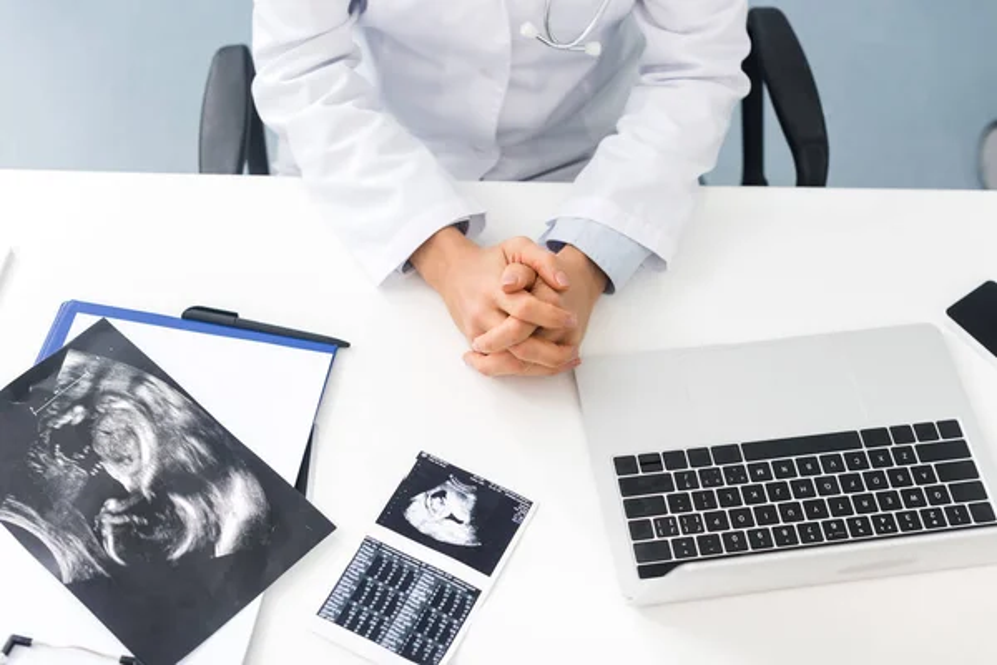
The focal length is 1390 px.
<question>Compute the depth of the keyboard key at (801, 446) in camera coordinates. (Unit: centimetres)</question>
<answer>108.8</answer>
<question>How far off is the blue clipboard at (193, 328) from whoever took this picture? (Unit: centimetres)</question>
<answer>112.6</answer>
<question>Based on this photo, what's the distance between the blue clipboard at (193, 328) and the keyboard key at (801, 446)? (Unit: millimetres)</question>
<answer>496</answer>
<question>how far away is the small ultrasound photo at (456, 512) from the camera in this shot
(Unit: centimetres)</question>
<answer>106.1</answer>
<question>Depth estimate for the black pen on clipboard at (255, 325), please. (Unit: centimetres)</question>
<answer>112.8</answer>
